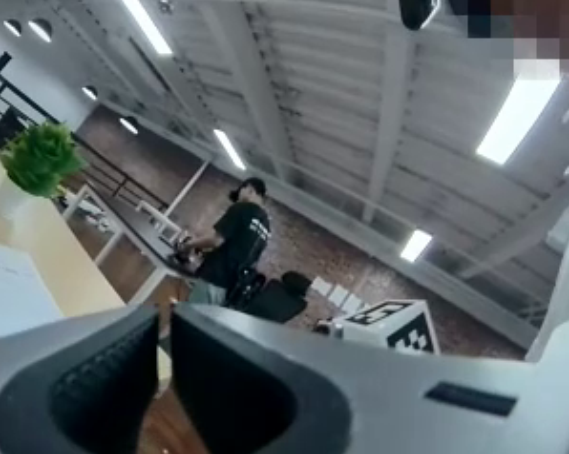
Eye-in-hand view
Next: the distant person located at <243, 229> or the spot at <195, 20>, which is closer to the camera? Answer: the distant person located at <243, 229>
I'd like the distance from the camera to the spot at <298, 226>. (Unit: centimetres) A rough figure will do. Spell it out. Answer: five hundred three centimetres
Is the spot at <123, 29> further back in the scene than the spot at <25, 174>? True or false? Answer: true
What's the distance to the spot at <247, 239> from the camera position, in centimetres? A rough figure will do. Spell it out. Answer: one hundred eighty-five centimetres
